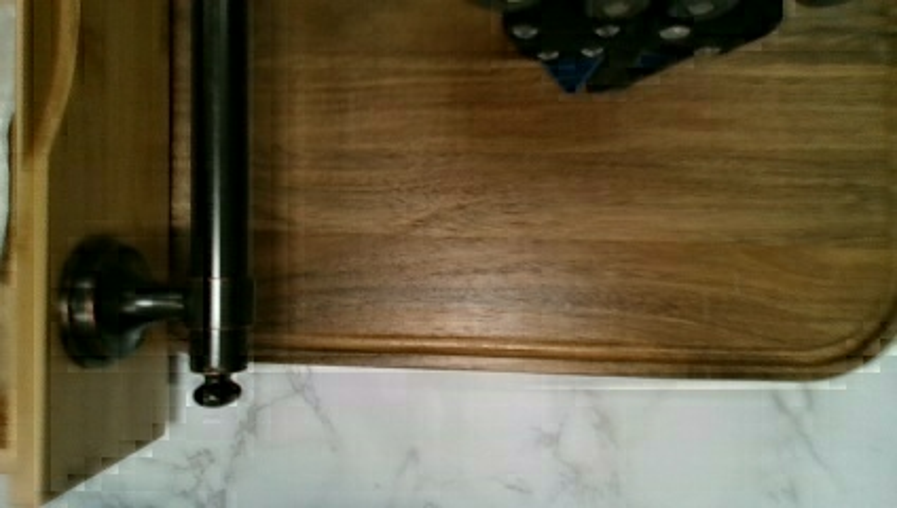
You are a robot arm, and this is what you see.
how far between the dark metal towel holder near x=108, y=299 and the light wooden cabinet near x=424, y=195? Around 5.6in
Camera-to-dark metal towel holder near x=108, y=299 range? Around 9.3in
